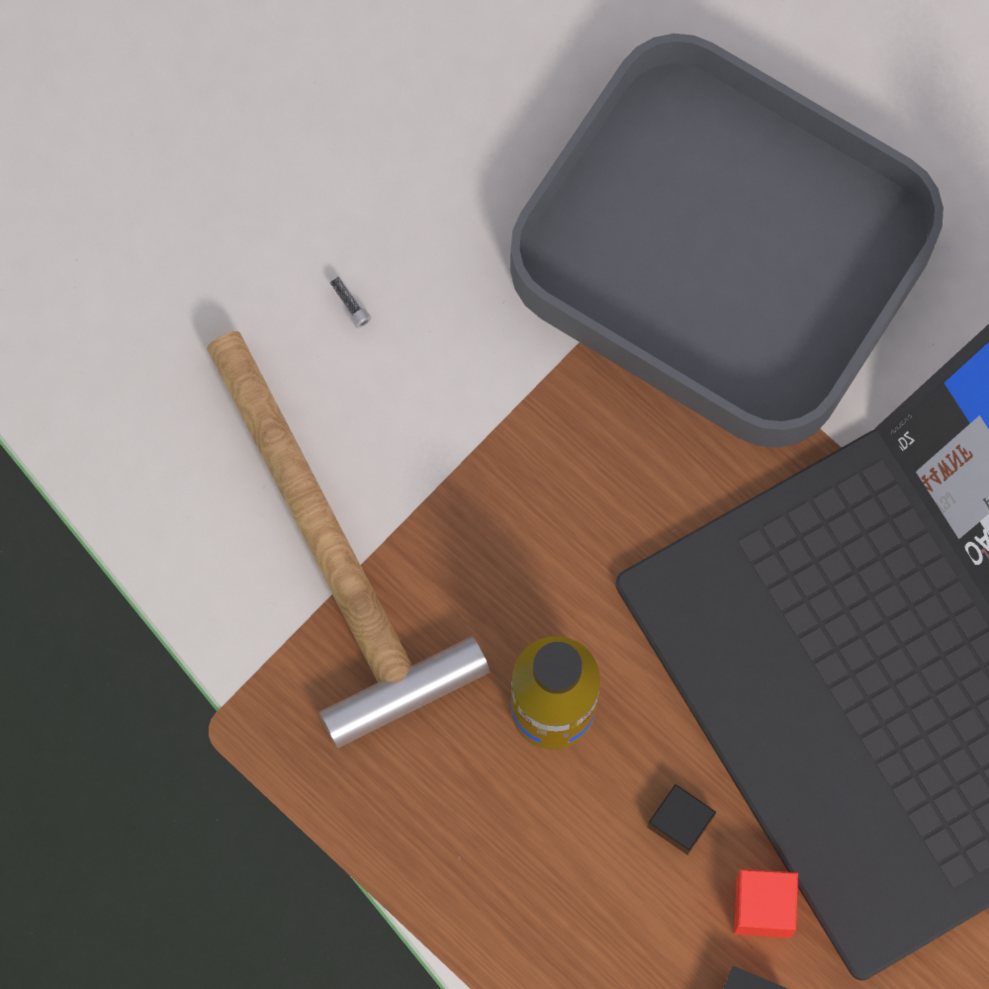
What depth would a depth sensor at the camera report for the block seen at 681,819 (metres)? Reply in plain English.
Roughly 2.15 m from the viewpoint.
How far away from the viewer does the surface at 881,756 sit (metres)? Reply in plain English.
Maybe 2.16 m.
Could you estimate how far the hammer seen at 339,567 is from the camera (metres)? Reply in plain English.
Close to 2.18 m.
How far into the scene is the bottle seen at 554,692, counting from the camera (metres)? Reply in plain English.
Its depth is about 2.07 m.
